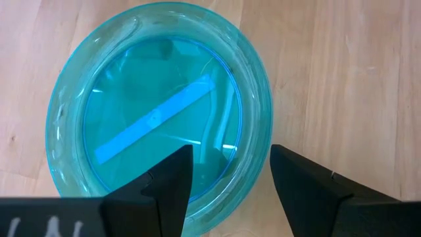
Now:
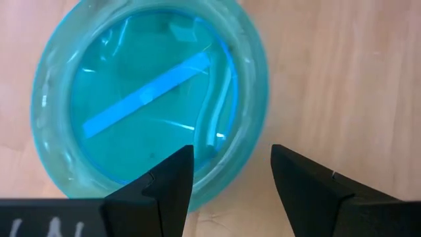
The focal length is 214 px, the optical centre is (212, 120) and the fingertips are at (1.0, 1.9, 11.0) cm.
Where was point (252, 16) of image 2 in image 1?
[251, 38]
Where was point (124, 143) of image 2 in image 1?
[136, 166]
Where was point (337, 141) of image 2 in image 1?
[340, 151]
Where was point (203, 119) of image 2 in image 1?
[209, 135]
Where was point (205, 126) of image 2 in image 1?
[211, 141]
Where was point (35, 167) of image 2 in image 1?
[50, 193]
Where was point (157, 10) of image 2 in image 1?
[158, 39]
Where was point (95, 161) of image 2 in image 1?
[108, 186]
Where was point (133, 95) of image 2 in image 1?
[142, 120]
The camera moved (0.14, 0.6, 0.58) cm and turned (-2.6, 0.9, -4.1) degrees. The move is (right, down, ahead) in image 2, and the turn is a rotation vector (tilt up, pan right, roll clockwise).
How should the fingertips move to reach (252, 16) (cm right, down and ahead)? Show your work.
In image 1: (251, 38)
Lens distortion: small
Without the rotation = (251, 38) rotated by (2.6, -0.9, 4.1) degrees = (254, 30)
Parallax in y = 30 − 16 = 14 px
Pixels from centre = 30 − 120 = -90 px
Depth = (focal length × move down − pixels from centre × move ahead) / parallax = (214 × 0.6 − (-90) × 0.58) / 14 = (128.4 − (-52.2)) / 14 = 180.6 / 14 = 12.9 cm
Right of the camera ≈ 2.5 cm
Down from the camera ≈ -6.4 cm
From the fingertips = (right, down, depth) − fingertips = (2.5, -6.4, 12.9) − (1.0, 1.9, 11.0) = (1.5, -8.3, 1.9) cm
Would closing now pinch that exact spot? no
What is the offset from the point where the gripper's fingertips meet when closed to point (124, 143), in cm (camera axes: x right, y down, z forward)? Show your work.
In image 1: (136, 166)
Lens distortion: small
Without the rotation = (136, 166) rotated by (2.6, -0.9, 4.1) degrees = (130, 151)
Parallax in y = 151 − 143 = 8 px, too small to triangulate
Depth by eye ≈ 13.3 cm
Right of the camera = (x − centre x) × depth / focal length = (124 − 212) × 13.3 / 214 = -5.5 cm
Down from the camera = (y − centre y) × depth / focal length = (143 − 120) × 13.3 / 214 = 1.4 cm
From the fingertips = (right, down, depth) − fingertips = (-5.5, 1.4, 13.3) − (1.0, 1.9, 11.0) = (-6.5, -0.5, 2.3) cm
Would closing now pinch that exact spot? no
